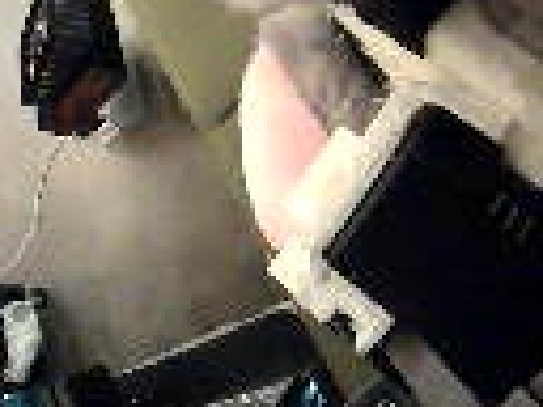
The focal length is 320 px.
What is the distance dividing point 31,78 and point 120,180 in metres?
0.518

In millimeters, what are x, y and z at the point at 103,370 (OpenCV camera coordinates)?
(-141, 149, 234)

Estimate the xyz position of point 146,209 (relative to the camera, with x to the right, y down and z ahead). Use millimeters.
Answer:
(-459, 26, 1115)

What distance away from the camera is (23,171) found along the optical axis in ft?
4.723

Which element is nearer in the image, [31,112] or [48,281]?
[48,281]

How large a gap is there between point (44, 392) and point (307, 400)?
1.196ft

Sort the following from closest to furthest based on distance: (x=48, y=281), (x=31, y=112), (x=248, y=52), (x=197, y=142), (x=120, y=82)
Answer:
(x=248, y=52)
(x=120, y=82)
(x=197, y=142)
(x=48, y=281)
(x=31, y=112)

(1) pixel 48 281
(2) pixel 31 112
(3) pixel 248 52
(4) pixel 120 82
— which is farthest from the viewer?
(2) pixel 31 112

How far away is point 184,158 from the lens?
42.47 inches

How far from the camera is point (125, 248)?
1132 mm

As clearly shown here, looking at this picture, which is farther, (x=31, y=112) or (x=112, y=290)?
(x=31, y=112)

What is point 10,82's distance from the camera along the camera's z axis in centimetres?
163.2

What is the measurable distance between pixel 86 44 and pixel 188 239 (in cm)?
69.7

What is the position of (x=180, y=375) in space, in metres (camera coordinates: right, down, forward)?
(-0.182, 0.366, 0.606)

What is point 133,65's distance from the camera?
1.210 m

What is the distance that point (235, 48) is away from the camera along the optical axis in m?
0.495

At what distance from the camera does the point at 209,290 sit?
1002 mm

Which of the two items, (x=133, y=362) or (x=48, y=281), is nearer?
(x=133, y=362)

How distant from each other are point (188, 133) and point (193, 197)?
23.1 cm

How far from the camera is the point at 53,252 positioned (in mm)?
1278

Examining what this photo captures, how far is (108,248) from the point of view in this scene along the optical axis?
1159 mm

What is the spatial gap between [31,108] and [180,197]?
126.3 cm

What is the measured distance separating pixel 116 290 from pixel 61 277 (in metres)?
0.371
